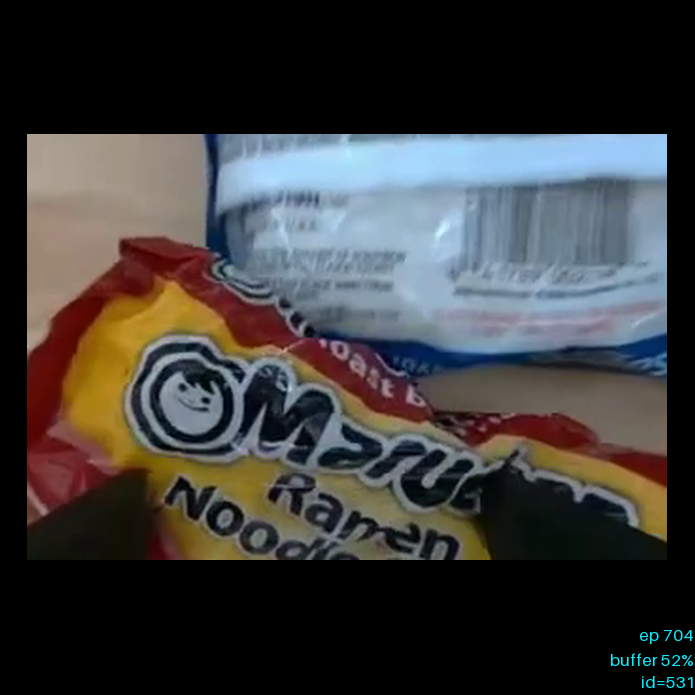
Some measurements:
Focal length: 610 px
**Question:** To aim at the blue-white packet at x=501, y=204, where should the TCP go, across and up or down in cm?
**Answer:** Approximately 3.3 cm to the right and 4.9 cm up.

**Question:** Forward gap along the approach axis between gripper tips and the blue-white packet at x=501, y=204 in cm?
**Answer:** The blue-white packet at x=501, y=204: 2.2 cm.

